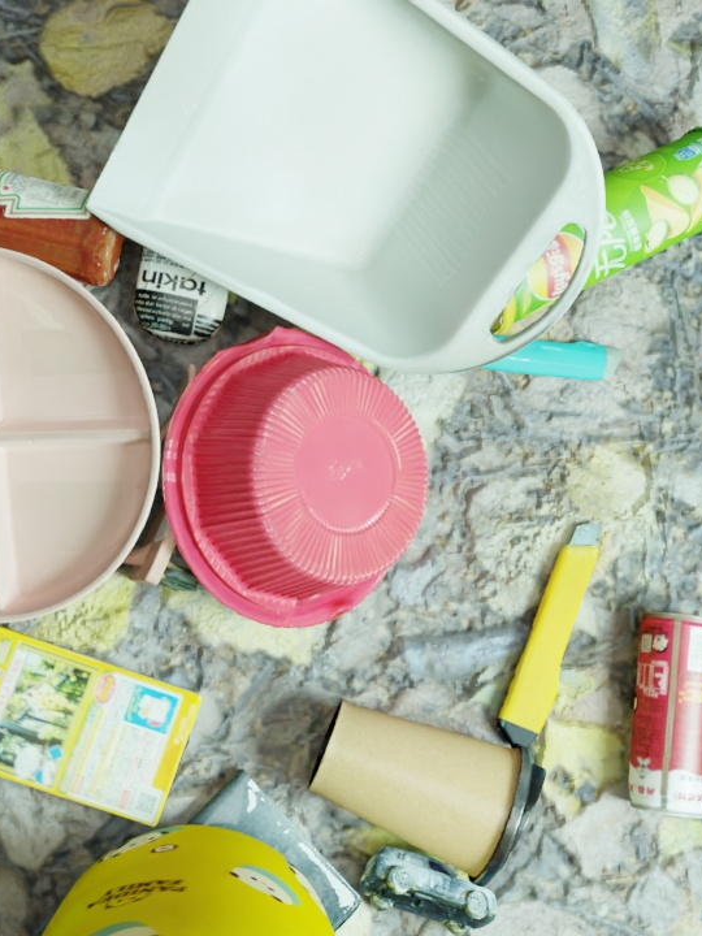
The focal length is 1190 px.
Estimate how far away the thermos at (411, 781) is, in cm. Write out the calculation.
Edge pixels: (329, 729), (518, 827)
True size parallel to the image plane ~ 13.7 cm
Apparent size = sqrt((518 - 329)**2 + (827 - 729)**2) = 213 px
Depth = focal length * true size / apparent size = 1190 * 13.7 / 213 = 76.5 cm
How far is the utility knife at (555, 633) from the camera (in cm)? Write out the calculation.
Edge pixels: (595, 522), (513, 743)
True size parallel to the image plane ~ 16.3 cm
Apparent size = sqrt((595 - 513)**2 + (743 - 522)**2) = 236 px
Depth = focal length * true size / apparent size = 1190 * 16.3 / 236 = 82.2 cm
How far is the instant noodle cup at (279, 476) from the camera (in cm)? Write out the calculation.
Edge pixels: (294, 328), (294, 627)
True size parallel to the image plane ~ 18.8 cm
Apparent size = 627 - 328 = 299 px
Depth = focal length * true size / apparent size = 1190 * 18.8 / 299 = 74.8 cm
